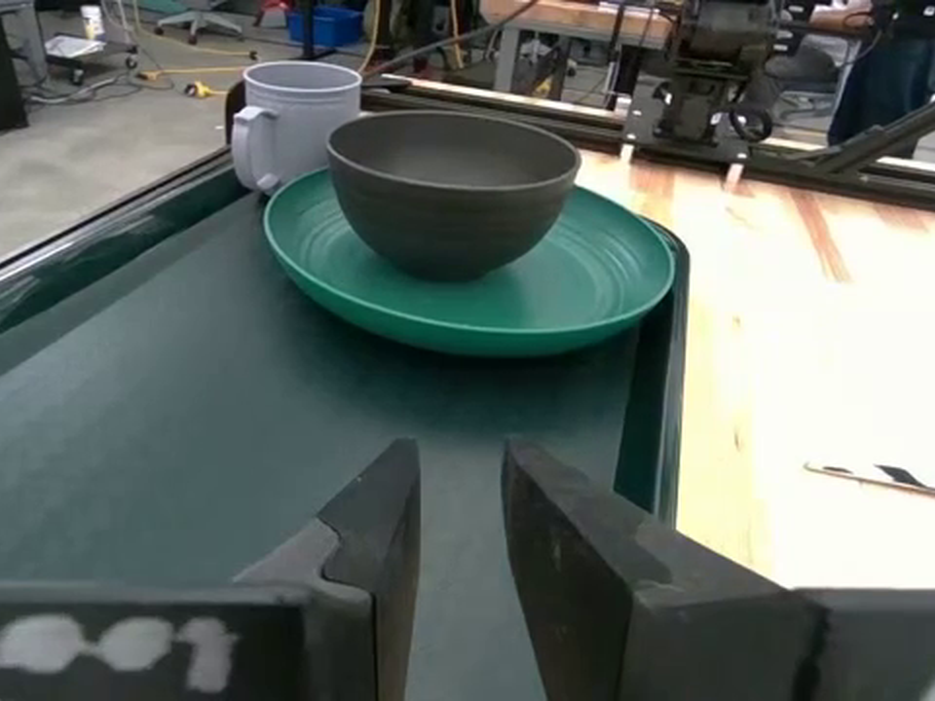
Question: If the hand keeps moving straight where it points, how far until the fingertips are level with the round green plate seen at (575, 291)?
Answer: Approx. 29.6 centimetres.

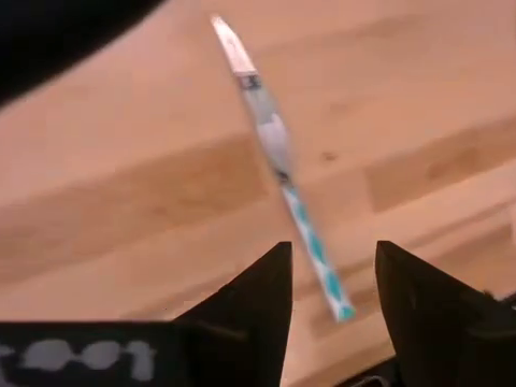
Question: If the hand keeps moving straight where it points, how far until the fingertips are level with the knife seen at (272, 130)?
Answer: Approx. 13.7 centimetres.

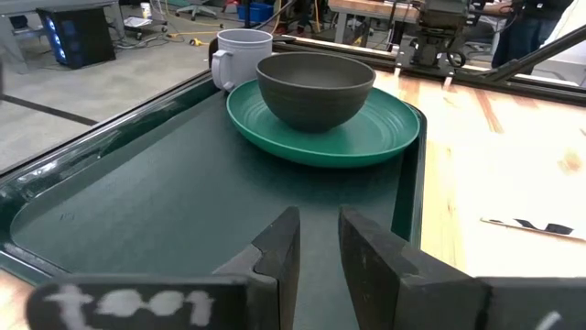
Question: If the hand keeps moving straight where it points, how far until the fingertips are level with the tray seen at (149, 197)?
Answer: Approx. 15.9 centimetres.

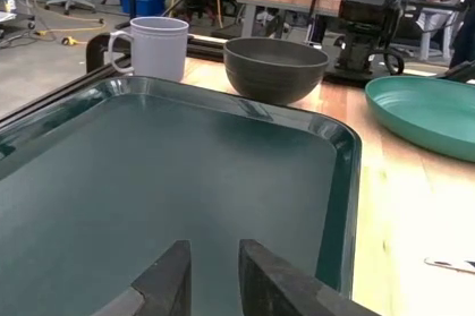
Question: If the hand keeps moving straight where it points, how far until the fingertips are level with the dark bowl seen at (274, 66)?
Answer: Approx. 41.3 centimetres.

